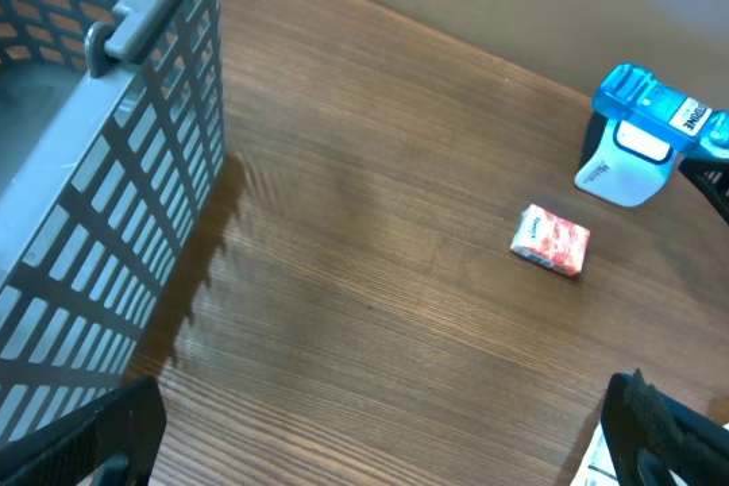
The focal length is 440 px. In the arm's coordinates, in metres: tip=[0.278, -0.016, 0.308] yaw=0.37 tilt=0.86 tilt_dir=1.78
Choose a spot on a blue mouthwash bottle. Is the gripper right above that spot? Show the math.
Blue mouthwash bottle: at (704, 132)
Spot straight below the gripper: (315, 414)
Error right in the picture: about 0.320 m
Error up in the picture: about 0.235 m
Picture right, in the arm's axes = (cos(yaw), sin(yaw)) = (cos(0.37), sin(0.37)) = (0.932, 0.362)
Picture up, in the arm's axes = (-sin(yaw), cos(yaw)) = (-0.362, 0.932)
Move = error right * picture right + error up * picture up = 0.320 * (0.932, 0.362) + 0.235 * (-0.362, 0.932) = (0.213, 0.335) m
Goal = tip + move = (0.278, -0.016) + (0.213, 0.335) = (0.491, 0.319) m
Length of the move = sqrt(0.213^2 + 0.335^2) = 0.397 m
Lined up (within 0.02 m)? 0.397 >= 0.02, so no
